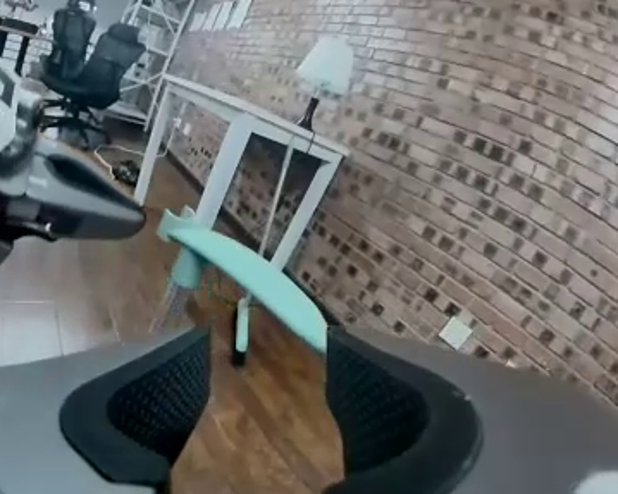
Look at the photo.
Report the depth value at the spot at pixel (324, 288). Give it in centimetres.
121.1cm
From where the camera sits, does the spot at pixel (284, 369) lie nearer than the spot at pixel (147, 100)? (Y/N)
Y
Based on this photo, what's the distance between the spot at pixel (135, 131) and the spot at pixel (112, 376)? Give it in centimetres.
321.4cm
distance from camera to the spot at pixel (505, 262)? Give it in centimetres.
79.1cm
